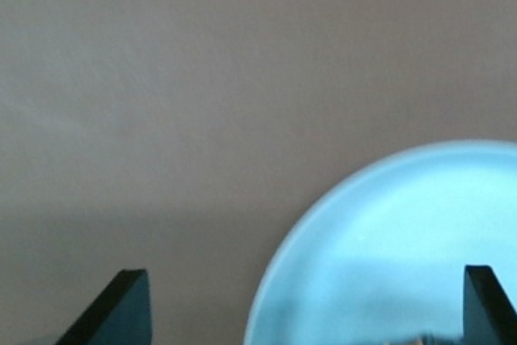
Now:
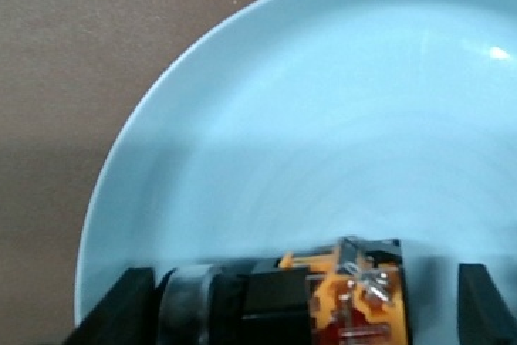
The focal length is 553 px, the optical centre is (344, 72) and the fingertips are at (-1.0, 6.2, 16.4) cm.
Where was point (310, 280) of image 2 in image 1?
out of view
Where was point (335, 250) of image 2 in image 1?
out of view
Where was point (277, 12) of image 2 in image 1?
[383, 172]
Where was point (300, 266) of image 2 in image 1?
out of view
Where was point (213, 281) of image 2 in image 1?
out of view
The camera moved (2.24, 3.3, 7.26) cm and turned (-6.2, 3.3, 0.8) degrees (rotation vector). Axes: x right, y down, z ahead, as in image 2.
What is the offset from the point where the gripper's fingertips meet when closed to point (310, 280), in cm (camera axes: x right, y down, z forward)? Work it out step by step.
Same point in image 1: out of view, so can't triangulate
Depth ≈ 14.0 cm
Right of the camera = (x - centre x) × depth / focal length = (310 - 344) × 14.0 / 553 = -0.9 cm
Down from the camera = (y - centre y) × depth / focal length = (280 - 72) × 14.0 / 553 = 5.3 cm
Offset = (right, down, depth) - fingertips = (-0.9, 5.3, 14.0) - (-1.0, 6.2, 16.4) = (0.1, -0.9, -2.4) cm
If I closed now, would that point be between the fingertips? maybe
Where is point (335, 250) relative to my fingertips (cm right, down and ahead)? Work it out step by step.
Same point in image 1: out of view, so can't triangulate
Depth ≈ 15.8 cm
Right of the camera = (x - centre x) × depth / focal length = (335 - 344) × 15.8 / 553 = -0.3 cm
Down from the camera = (y - centre y) × depth / focal length = (250 - 72) × 15.8 / 553 = 5.1 cm
Offset = (right, down, depth) - fingertips = (-0.3, 5.1, 15.8) - (-1.0, 6.2, 16.4) = (0.7, -1.1, -0.6) cm
If I closed now, would that point be between the fingertips? maybe
